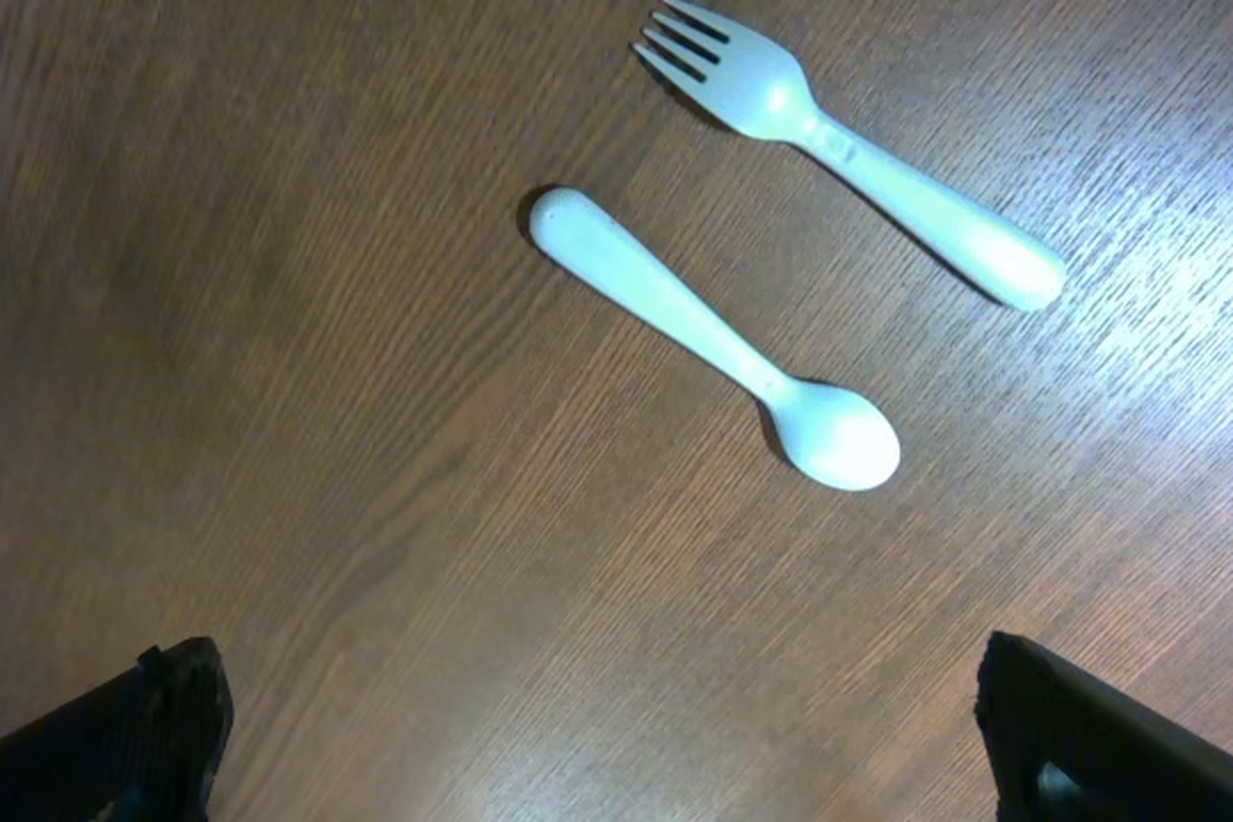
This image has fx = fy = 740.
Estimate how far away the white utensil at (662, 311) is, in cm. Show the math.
True size: about 15.6 cm
Edges: (529, 215), (888, 474)
Size in pixels = sqrt((888 - 529)^2 + (474 - 215)^2) = 443 px
Distance = focal length * true size / size in pixels = 740 * 15.6 / 443 = 26.1 cm
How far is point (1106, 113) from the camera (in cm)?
23.0
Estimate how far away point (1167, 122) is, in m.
0.23
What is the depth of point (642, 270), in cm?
24.2
